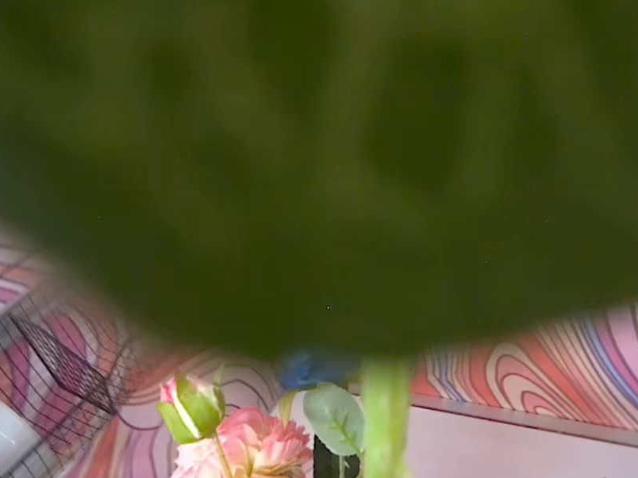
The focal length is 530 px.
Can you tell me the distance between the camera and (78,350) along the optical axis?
718 millimetres

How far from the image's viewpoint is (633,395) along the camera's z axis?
62.1 centimetres

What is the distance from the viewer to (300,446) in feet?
0.895

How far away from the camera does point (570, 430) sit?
672mm

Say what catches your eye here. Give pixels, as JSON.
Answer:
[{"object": "blurred leaf", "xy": [383, 31]}]
